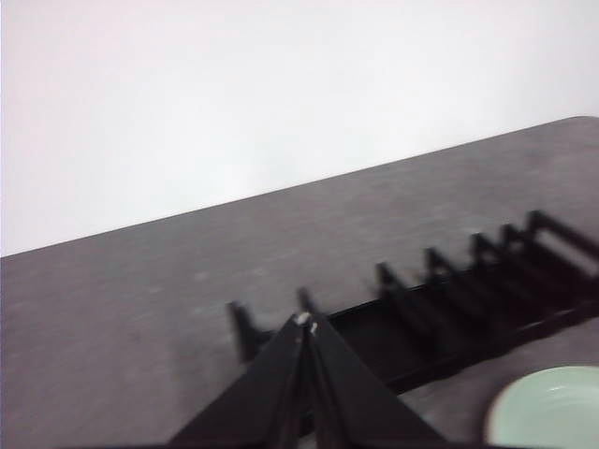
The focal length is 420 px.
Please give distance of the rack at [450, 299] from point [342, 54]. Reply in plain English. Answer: It's about 45.3 cm.
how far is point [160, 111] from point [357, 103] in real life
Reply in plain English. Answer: Close to 34.4 cm.
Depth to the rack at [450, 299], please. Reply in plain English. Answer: The camera is 50.4 cm from the rack at [450, 299].
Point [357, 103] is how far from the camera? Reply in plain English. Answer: Its depth is about 78.1 cm.
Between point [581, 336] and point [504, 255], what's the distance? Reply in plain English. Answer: I get 11.5 cm.
